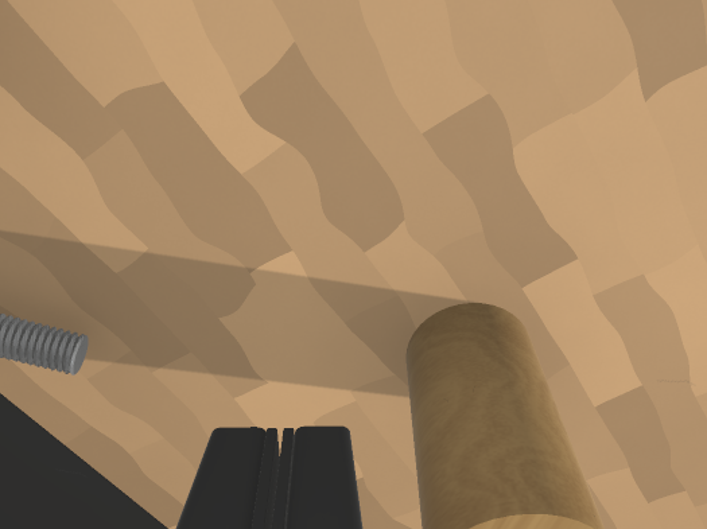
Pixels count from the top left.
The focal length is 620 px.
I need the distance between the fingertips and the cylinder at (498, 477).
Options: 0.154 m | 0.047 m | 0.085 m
0.047 m
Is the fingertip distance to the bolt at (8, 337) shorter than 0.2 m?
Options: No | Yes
Yes
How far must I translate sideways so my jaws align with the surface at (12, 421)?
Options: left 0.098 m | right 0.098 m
left 0.098 m
